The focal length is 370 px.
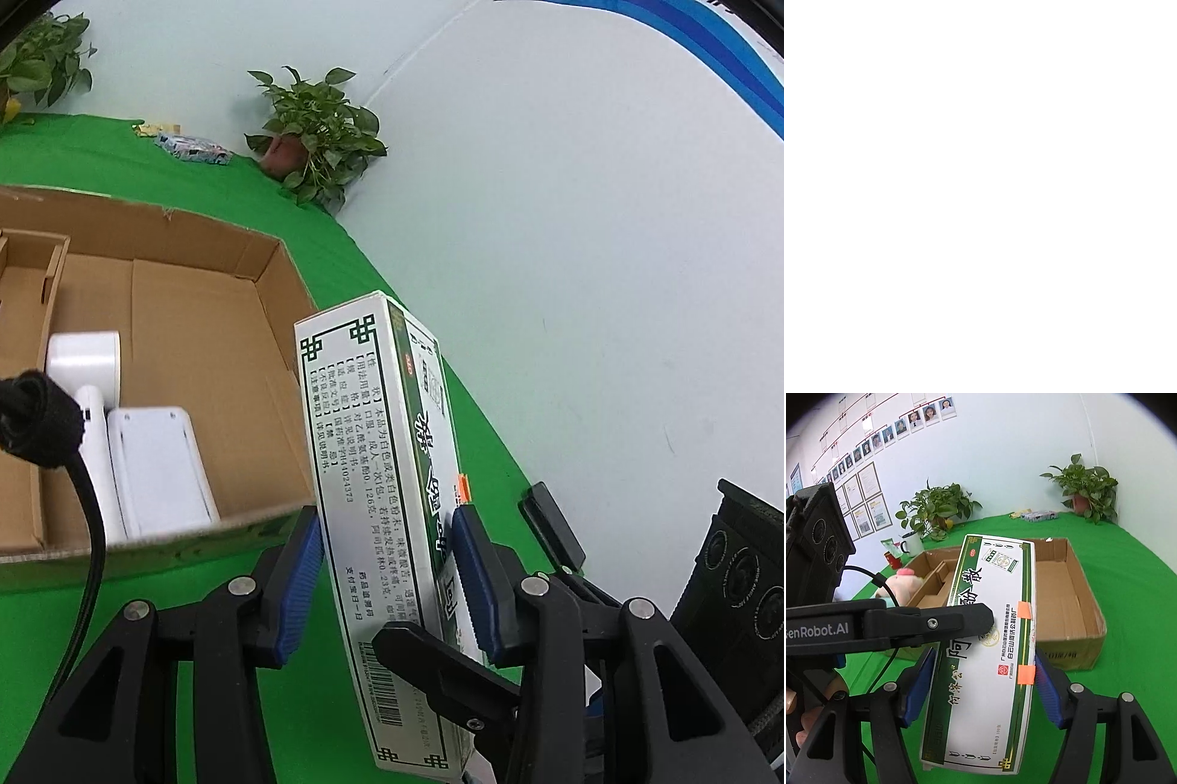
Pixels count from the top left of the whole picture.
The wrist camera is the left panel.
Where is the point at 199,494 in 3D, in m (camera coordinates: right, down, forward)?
(-0.127, 0.065, 0.214)

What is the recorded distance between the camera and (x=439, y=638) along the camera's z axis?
0.094 metres

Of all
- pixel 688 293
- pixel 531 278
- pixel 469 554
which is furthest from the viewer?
pixel 531 278

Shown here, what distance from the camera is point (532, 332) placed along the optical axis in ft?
2.103

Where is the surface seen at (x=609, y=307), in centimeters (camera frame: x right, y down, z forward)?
(37.5, -15.3, 55.2)

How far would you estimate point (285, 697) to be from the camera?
17.2 cm

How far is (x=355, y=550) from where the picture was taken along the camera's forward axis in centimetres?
10.8

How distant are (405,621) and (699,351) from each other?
25.02 inches

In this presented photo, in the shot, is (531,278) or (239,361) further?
(531,278)

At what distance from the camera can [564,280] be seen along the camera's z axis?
1.969 ft

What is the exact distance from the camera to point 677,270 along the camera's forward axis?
471 mm

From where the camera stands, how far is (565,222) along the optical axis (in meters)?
0.593

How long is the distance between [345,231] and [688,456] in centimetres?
95.5

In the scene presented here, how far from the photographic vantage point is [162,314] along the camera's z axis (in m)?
0.318

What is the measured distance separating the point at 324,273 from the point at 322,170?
41.9cm

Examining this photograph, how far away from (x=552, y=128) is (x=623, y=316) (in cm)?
44.0

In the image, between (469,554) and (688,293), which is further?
(688,293)
